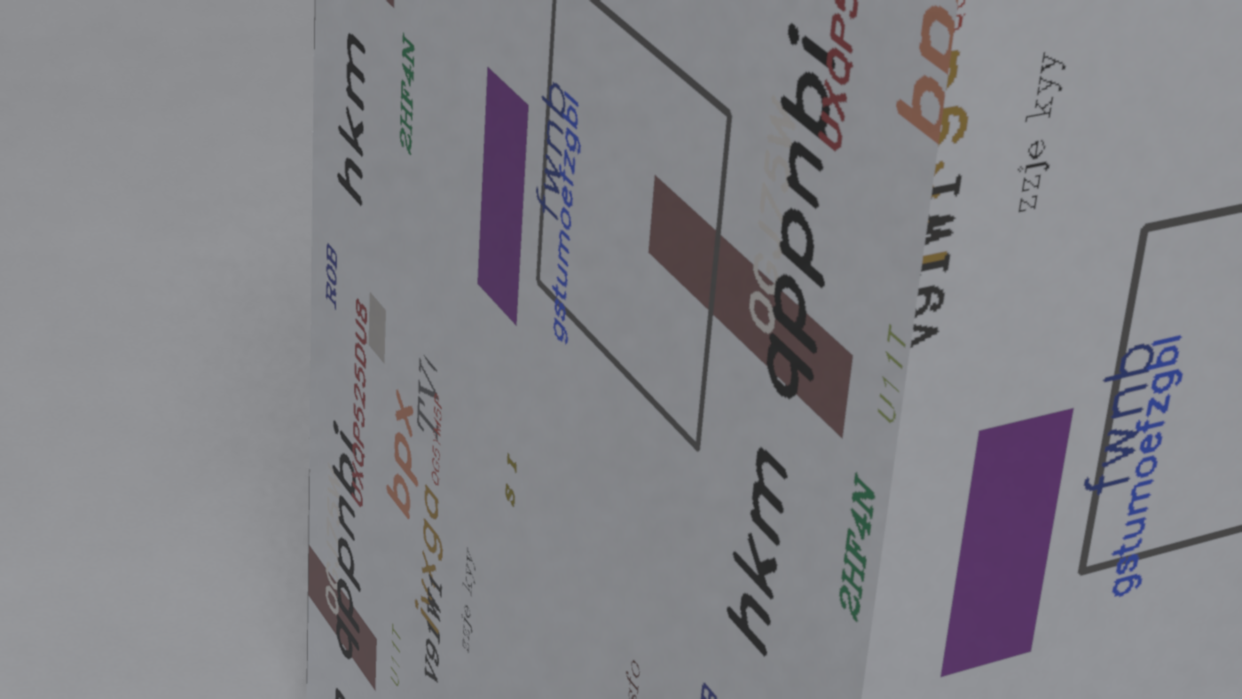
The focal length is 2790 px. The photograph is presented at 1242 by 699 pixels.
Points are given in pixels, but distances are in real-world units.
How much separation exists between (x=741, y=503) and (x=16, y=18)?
45.2 centimetres

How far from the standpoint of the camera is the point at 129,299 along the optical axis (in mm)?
603

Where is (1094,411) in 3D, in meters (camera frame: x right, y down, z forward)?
(0.050, 0.007, 0.296)

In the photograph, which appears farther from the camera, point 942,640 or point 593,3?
point 593,3

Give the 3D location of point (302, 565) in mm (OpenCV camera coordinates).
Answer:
(-60, 40, 523)

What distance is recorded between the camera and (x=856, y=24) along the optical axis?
0.906ft

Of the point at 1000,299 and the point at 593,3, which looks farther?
the point at 593,3

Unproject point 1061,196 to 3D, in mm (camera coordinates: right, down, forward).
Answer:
(44, -15, 278)

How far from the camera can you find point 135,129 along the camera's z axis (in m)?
0.673

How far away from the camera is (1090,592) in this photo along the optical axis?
31.0 centimetres

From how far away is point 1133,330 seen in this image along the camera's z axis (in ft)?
0.960

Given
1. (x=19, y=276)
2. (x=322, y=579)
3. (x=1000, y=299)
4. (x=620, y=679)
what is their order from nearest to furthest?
(x=1000, y=299)
(x=620, y=679)
(x=322, y=579)
(x=19, y=276)

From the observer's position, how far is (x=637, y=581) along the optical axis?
346 mm

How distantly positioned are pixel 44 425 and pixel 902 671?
29.5 centimetres

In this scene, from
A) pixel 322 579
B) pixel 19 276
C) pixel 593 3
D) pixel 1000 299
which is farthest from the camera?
pixel 19 276

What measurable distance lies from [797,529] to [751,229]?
0.110 feet

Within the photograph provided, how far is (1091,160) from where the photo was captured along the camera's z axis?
27.8 cm

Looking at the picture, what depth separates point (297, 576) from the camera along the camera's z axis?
0.520 metres

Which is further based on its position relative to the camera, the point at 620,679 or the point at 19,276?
the point at 19,276

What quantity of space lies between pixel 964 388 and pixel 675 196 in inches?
1.91

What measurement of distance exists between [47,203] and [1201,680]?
375 mm

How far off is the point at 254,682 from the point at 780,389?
0.694 ft

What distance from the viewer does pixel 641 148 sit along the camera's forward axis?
32.3 cm
